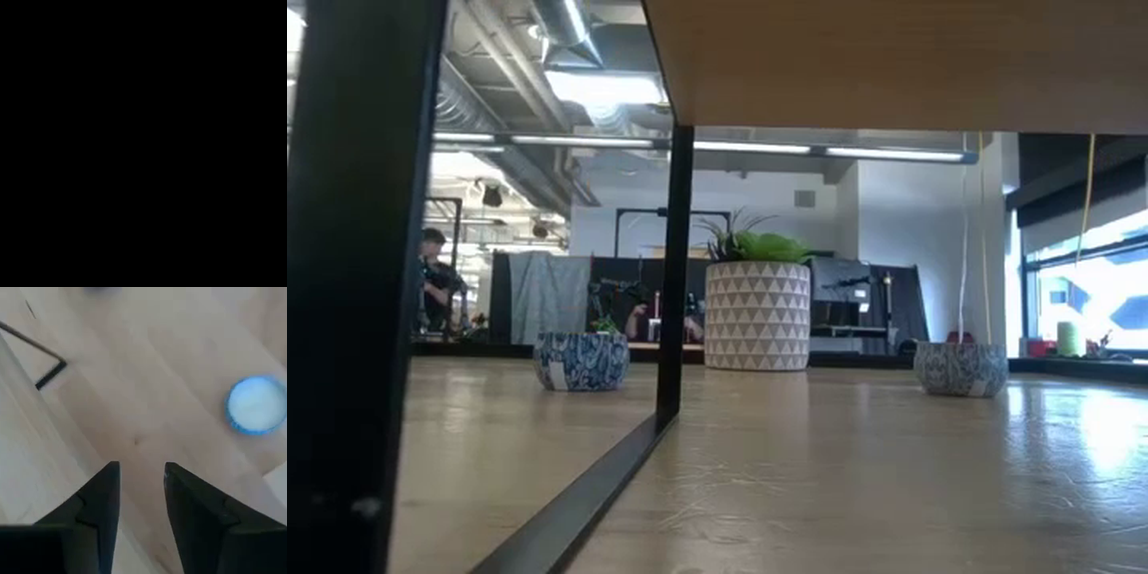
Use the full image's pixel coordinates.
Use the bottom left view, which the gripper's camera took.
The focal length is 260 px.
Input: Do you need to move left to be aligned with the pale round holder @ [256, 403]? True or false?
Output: False
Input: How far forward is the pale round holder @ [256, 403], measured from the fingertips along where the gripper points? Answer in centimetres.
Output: Approximately 16.3 cm
